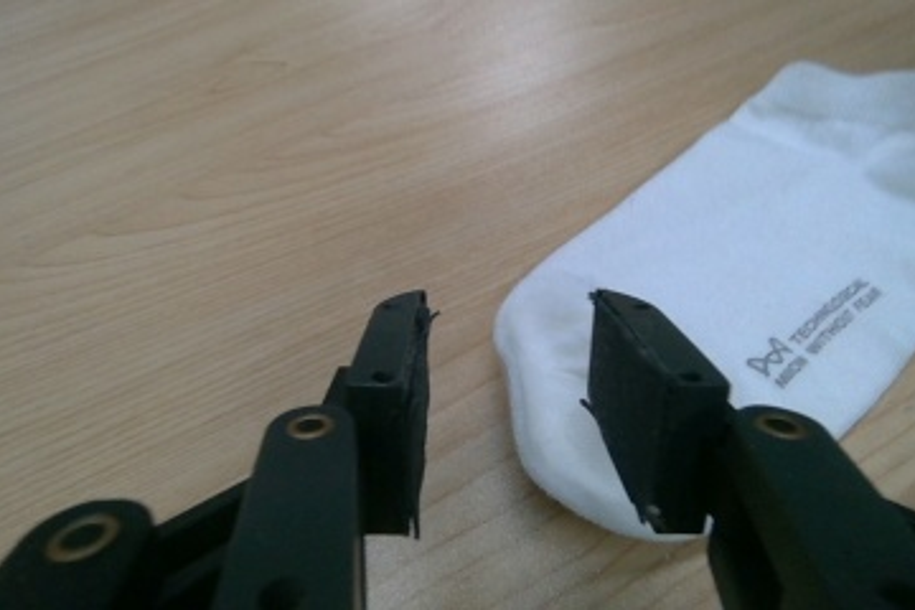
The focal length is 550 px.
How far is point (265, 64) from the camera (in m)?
0.22
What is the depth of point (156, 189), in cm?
18.9
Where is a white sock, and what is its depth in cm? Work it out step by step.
Pixel: (801, 240)
Opposite edges: (671, 163), (868, 409)
Apparent size = √((868 − 671)² + (409 − 163)²) = 315 px
Real size ≈ 8.8 cm
Distance = focal length × real size / apparent size = 550 × 8.8 / 315 = 15.4 cm
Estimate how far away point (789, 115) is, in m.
0.18
